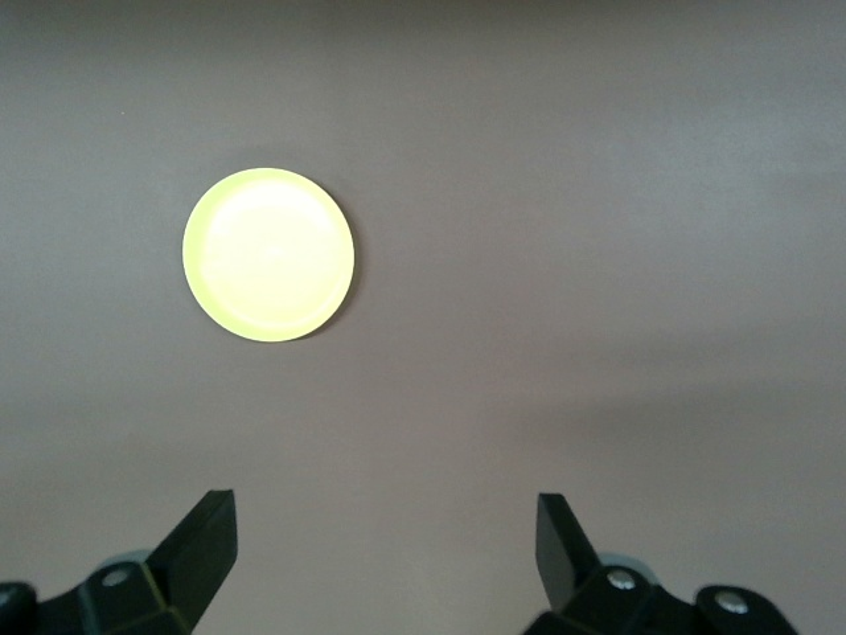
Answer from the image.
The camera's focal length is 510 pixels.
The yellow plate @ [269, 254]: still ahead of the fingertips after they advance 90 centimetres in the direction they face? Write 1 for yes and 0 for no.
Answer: 0
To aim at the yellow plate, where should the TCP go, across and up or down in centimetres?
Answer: 16 centimetres to the left; 8 centimetres up
